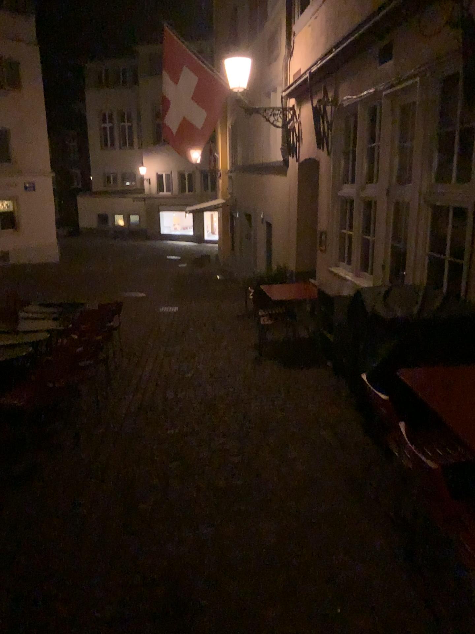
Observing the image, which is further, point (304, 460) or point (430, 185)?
point (430, 185)

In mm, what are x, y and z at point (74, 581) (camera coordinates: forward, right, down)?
(2361, -728, 1219)

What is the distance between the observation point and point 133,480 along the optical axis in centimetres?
331

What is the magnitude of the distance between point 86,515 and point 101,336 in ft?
6.32

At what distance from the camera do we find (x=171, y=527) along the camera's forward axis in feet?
9.09

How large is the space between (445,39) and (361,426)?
315 centimetres

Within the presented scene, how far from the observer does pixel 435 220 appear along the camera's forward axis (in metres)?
4.64

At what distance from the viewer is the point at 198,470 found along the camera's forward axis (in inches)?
134

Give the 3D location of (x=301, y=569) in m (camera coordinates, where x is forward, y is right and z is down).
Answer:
(2.38, 0.30, 1.18)

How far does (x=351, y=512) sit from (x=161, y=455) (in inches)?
55.2

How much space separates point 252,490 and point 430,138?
11.3ft

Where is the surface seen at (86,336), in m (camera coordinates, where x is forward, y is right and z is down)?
(4.55, -1.30, 0.23)

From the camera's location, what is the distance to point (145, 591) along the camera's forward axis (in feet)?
7.43

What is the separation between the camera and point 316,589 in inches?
88.7

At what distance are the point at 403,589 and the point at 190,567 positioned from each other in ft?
3.09

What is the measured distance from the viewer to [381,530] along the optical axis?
267cm

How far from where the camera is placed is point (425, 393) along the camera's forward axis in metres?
2.56

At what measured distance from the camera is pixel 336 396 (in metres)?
4.78

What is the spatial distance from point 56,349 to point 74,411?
3.15ft
